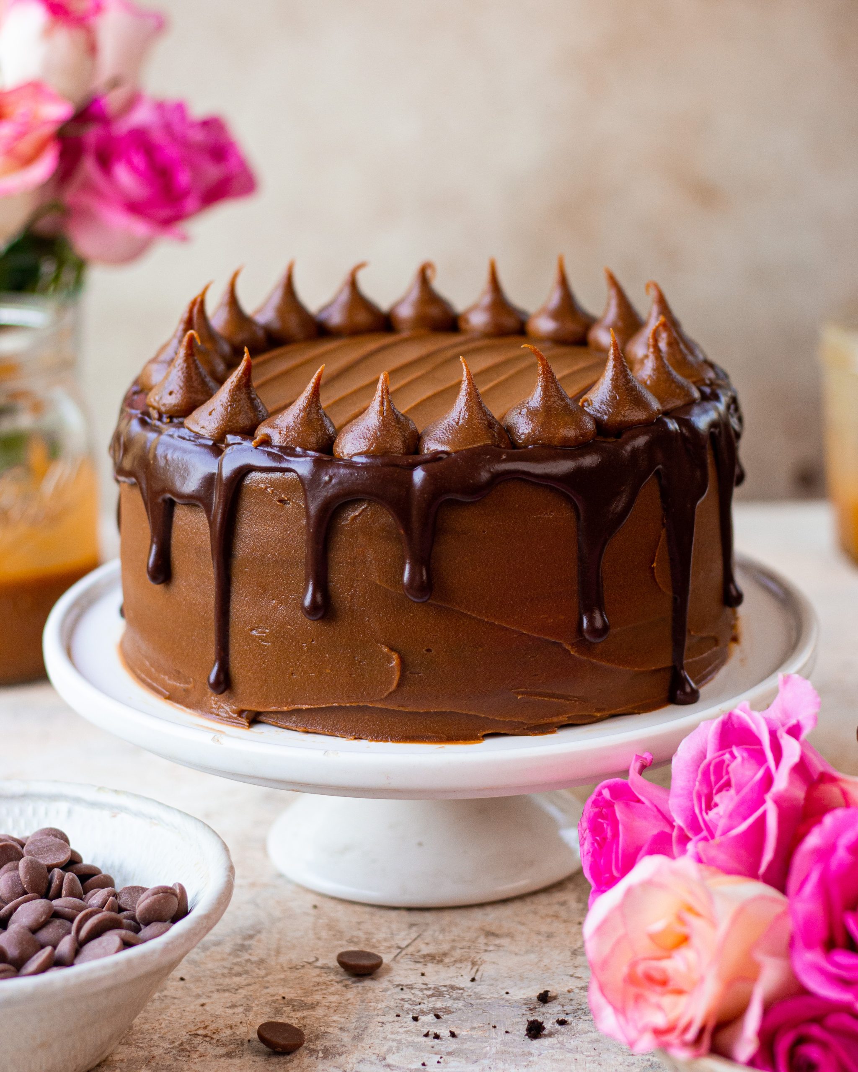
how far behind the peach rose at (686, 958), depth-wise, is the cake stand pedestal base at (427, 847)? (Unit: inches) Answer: ~6.7 inches.
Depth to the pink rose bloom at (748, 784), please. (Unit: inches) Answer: ~20.5 inches.
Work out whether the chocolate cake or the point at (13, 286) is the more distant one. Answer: The point at (13, 286).
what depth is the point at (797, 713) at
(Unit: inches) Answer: ~20.9 inches.
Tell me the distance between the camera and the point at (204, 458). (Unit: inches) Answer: ~24.4 inches.
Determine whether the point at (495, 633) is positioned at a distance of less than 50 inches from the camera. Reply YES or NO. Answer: YES.
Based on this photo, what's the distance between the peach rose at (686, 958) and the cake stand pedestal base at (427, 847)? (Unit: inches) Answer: ~7.2 inches.
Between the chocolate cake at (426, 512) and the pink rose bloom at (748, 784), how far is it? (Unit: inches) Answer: ~5.5 inches.
